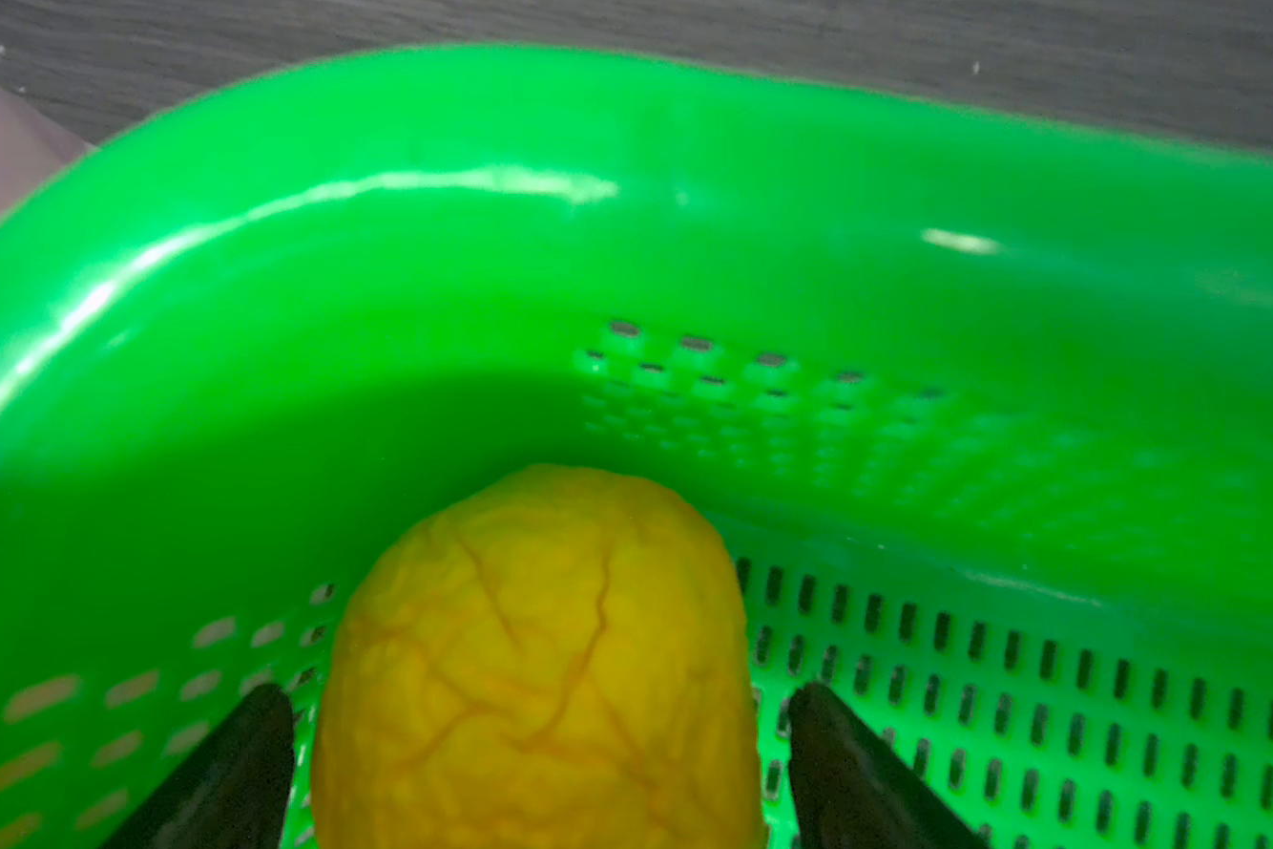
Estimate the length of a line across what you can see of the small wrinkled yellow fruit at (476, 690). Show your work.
Real size: about 5.9 cm
Edge pixels: (325, 690), (750, 690)
Size in the image = 750 - 325 = 425 px
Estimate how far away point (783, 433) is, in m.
0.083
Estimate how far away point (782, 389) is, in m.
0.068
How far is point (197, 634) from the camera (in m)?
0.085
